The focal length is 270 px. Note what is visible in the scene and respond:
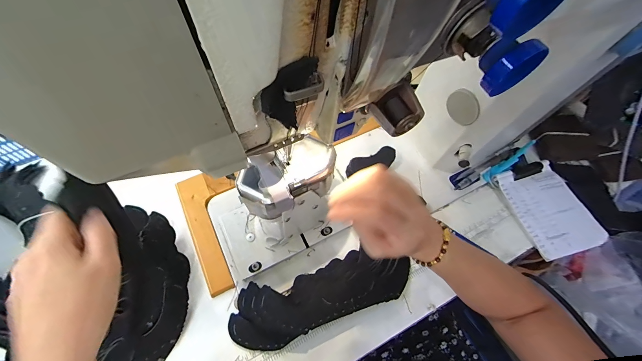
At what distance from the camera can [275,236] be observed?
0.39 meters

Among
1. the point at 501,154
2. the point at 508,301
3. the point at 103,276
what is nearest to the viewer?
the point at 103,276

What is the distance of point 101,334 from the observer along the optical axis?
199 mm

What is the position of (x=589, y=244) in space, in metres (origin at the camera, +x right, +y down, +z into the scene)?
(0.408, 0.097, 0.412)

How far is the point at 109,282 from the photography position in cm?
20.6

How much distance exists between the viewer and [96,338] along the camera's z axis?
19.6 centimetres

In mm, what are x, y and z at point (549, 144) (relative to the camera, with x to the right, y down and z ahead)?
(432, -68, 513)

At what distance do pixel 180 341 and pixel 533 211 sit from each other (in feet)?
1.83

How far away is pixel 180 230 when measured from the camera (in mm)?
430

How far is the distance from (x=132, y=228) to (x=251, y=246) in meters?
0.16

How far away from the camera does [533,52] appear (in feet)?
0.32

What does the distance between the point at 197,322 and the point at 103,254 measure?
0.680ft

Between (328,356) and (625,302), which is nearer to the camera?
(328,356)

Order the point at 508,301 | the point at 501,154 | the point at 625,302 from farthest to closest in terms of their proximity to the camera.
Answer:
the point at 625,302
the point at 501,154
the point at 508,301

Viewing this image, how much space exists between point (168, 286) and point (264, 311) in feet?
0.43

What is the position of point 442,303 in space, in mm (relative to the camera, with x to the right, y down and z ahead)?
(167, 170, 374)

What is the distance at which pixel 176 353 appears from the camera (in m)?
0.35

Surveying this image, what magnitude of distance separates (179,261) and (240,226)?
0.325ft

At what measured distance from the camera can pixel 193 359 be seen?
1.127ft

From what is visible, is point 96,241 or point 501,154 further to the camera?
point 501,154

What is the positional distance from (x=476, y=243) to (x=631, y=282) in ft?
1.97

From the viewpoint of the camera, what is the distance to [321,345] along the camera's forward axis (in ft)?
1.13
